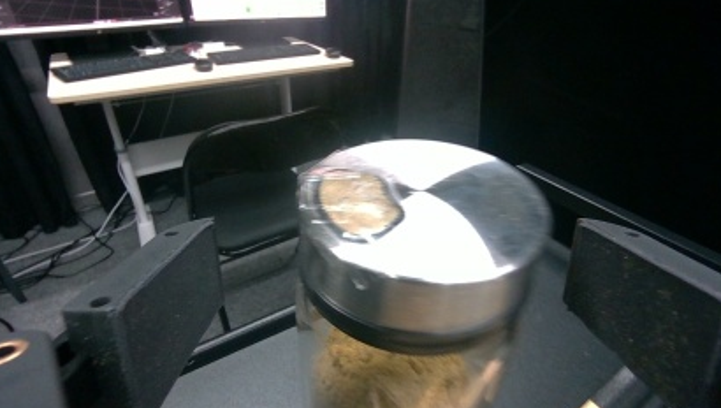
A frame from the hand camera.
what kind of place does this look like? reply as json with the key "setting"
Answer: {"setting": "indoor workspace"}
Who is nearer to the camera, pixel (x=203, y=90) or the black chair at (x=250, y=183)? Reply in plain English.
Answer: The black chair at (x=250, y=183), it seems.
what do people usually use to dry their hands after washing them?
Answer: a towel
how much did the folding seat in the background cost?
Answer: i can't tell what it cost from a photo.
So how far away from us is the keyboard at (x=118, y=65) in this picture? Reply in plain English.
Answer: Depth: 1.32 metres.
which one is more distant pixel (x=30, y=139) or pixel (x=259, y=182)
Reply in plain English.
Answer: That would be pixel (x=30, y=139).
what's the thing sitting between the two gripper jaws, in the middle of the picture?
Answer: it's a clear jar with a shiny metal lid.
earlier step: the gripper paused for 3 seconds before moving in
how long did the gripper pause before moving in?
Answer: 3 seconds
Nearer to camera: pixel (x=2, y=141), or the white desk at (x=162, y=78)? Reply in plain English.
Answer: Closer: the white desk at (x=162, y=78)
